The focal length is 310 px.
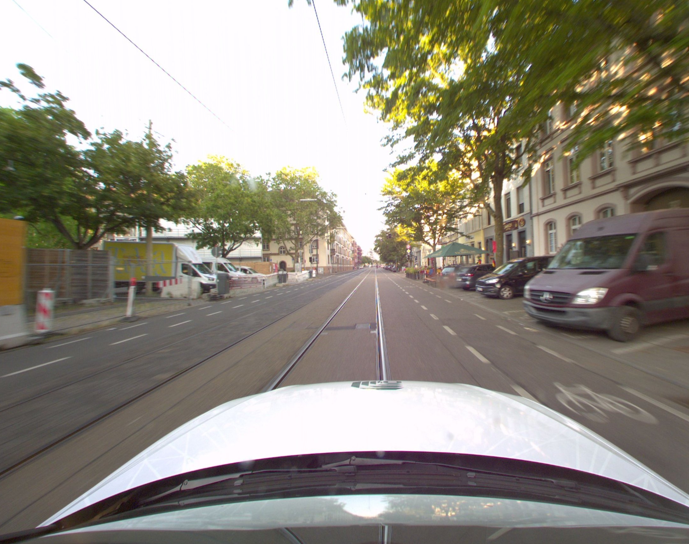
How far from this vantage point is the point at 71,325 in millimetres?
10797

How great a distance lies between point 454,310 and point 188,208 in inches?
647

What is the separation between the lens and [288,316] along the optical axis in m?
10.2

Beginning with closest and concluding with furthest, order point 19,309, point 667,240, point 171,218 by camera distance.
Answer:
1. point 667,240
2. point 19,309
3. point 171,218

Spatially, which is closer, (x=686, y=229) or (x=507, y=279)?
(x=686, y=229)

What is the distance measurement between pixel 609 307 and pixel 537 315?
1338mm

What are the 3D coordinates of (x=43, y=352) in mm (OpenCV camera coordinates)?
(-6541, 1726, 7413)

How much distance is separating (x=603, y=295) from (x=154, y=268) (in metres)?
22.8

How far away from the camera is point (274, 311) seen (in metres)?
11.4

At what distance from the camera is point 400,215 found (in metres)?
29.1

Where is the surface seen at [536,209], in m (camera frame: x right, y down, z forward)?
(12.45, -4.03, 18.74)

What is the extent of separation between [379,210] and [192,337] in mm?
26120

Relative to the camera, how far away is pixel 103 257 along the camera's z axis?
50.5ft

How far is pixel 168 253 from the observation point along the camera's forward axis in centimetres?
2069

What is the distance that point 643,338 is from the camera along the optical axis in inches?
215

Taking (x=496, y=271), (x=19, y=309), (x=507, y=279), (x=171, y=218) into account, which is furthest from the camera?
(x=171, y=218)

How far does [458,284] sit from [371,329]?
1064cm

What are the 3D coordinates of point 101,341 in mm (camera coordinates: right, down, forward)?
(-5885, 1666, 8138)

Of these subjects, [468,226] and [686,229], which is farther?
[468,226]

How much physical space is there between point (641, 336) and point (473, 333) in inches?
124

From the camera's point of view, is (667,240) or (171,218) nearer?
(667,240)

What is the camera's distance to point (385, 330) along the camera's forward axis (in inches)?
282

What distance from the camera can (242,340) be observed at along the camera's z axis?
275 inches
